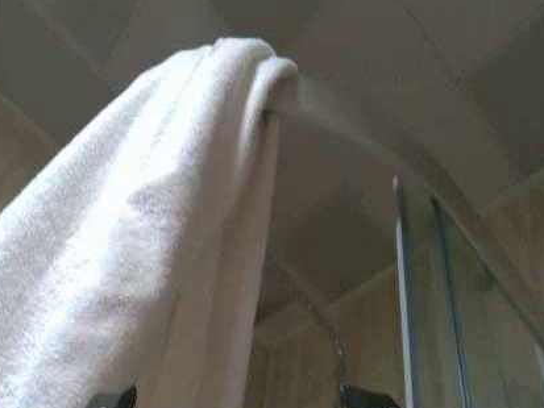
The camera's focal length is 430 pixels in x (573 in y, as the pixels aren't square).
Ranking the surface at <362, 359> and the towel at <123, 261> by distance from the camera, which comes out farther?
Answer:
The surface at <362, 359>
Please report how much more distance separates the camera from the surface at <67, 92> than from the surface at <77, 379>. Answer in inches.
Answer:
34.9 in
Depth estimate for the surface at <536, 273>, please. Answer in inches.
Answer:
38.9 in
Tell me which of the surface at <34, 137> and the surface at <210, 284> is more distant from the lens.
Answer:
The surface at <34, 137>
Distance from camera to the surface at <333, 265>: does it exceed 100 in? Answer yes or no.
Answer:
No
